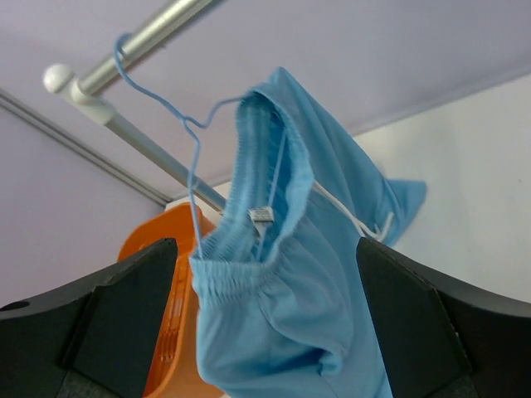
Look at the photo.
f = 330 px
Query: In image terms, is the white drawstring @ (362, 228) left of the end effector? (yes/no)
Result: No.
